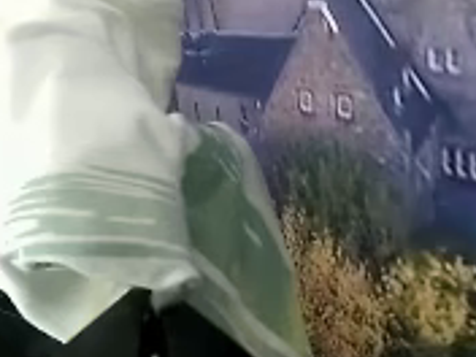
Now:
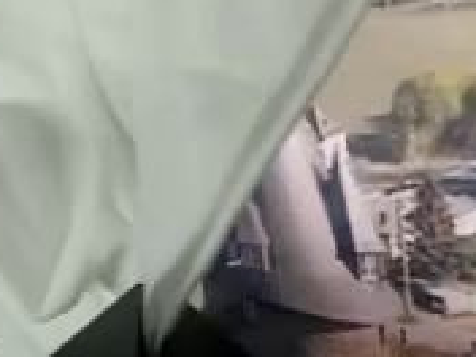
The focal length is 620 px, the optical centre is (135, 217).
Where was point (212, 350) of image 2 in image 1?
on the gripper
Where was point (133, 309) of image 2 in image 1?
on the gripper
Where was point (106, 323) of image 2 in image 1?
on the gripper
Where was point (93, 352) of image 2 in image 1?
on the gripper
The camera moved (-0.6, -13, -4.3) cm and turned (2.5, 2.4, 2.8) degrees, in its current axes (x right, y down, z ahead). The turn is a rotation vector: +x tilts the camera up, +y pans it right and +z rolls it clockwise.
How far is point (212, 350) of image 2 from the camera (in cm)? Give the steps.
In image 1: it moves with the camera, so can't triangulate
Depth by eye ≈ 12.1 cm
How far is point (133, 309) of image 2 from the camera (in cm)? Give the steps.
In image 1: it moves with the camera, so can't triangulate
Depth by eye ≈ 14.5 cm
